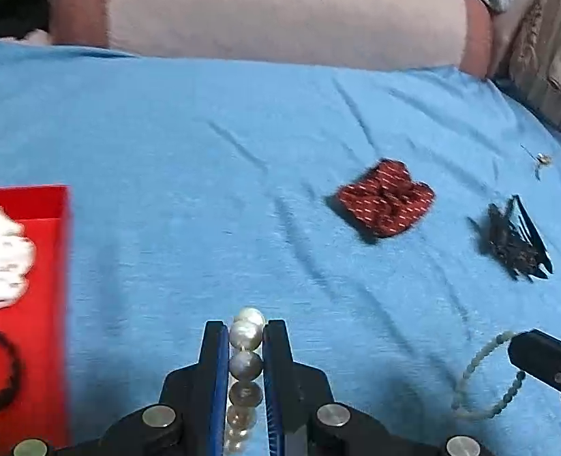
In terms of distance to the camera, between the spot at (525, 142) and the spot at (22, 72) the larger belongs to the spot at (525, 142).
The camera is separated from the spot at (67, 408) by 207 millimeters.
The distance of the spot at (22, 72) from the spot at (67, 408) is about 460 millimeters.
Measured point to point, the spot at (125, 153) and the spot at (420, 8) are 565 millimeters apart.
